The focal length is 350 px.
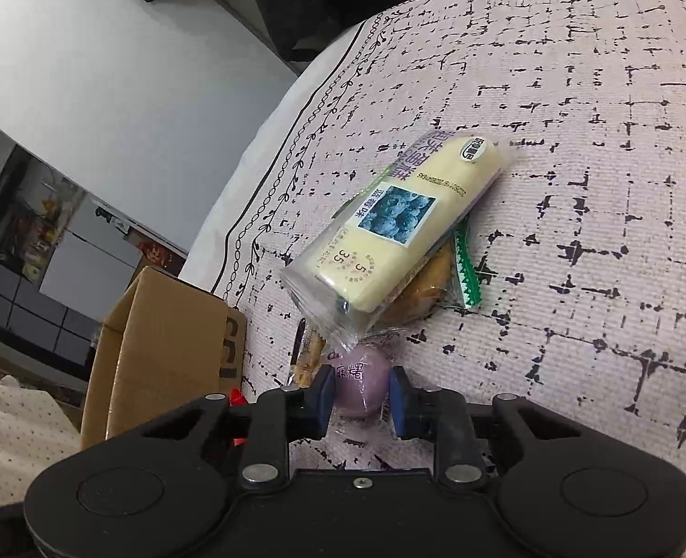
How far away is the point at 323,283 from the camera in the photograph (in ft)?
0.47

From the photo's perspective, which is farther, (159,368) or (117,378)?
(159,368)

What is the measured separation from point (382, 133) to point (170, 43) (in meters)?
1.29

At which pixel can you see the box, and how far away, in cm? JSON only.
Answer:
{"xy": [168, 337], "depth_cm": 20.4}

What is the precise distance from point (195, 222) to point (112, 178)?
38.5cm

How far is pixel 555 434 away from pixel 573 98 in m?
0.18

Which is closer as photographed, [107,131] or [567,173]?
[567,173]

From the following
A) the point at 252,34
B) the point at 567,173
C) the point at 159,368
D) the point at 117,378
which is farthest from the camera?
the point at 252,34

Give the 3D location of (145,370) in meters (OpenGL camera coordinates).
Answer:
(-0.122, -0.055, -0.183)

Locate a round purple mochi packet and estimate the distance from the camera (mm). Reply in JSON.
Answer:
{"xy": [359, 382], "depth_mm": 130}

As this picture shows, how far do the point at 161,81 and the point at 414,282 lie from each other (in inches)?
53.07

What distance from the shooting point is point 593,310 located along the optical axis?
10.4cm

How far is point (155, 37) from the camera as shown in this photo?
3.056 feet

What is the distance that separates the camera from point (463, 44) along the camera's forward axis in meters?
0.23

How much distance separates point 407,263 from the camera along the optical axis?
0.440ft

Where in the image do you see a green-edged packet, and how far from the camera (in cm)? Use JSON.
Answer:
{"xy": [463, 271], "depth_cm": 14.2}

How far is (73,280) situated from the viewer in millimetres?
1851

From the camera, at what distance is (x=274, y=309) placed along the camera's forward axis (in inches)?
9.70

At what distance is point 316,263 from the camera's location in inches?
5.83

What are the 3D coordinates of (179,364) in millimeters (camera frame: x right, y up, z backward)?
(-107, -54, -203)
